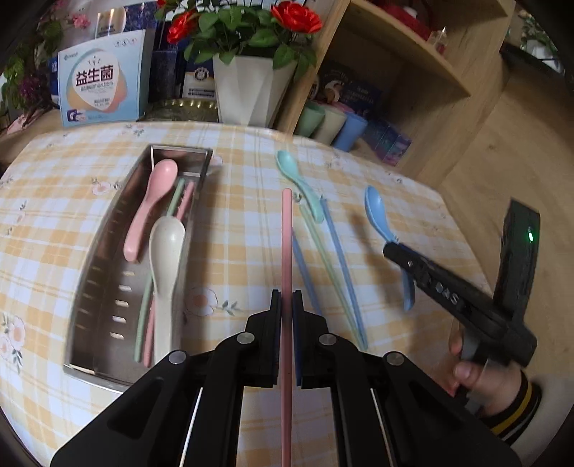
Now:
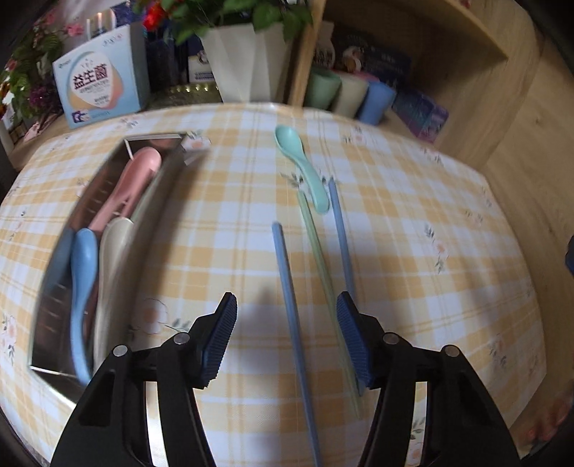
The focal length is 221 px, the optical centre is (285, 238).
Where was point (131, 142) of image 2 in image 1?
[155, 150]
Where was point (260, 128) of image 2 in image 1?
[261, 151]
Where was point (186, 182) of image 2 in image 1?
[210, 192]
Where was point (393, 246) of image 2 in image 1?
[370, 247]
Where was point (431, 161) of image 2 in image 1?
[394, 182]
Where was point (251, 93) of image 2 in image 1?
[250, 118]
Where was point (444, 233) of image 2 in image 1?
[407, 239]
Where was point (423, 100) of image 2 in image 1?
[389, 129]
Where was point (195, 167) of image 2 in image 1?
[214, 180]
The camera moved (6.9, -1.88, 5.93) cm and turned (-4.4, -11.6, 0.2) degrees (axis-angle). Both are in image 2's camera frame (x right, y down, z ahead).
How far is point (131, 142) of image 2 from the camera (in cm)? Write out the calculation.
Same point in image 1: (155, 150)
Lens distortion: too large to triangulate
Estimated depth: about 20.8 cm
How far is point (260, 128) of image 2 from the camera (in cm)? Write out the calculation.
Same point in image 1: (261, 151)
Lens distortion: too large to triangulate
Estimated depth: about 30.6 cm
